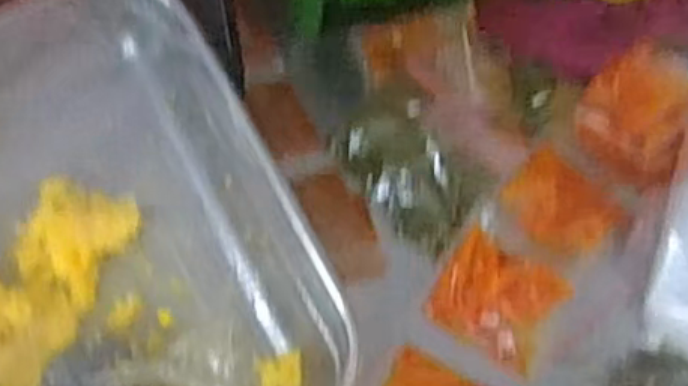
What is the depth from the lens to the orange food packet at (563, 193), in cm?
55.1
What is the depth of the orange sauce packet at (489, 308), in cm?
52.9
